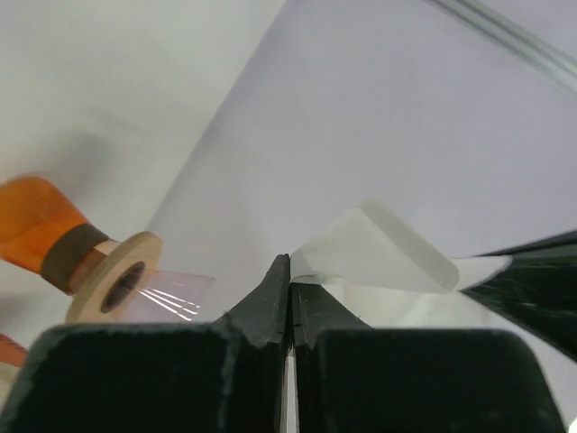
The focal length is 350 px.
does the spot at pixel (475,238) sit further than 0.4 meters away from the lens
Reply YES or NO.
YES.

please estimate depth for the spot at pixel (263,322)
0.076 meters.

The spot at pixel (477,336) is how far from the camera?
0.033 meters.

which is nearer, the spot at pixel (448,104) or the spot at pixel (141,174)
The spot at pixel (141,174).

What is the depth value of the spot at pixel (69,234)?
0.334 meters.

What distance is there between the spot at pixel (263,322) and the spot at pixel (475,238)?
0.728 meters.

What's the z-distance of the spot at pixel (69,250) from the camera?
0.325 meters.

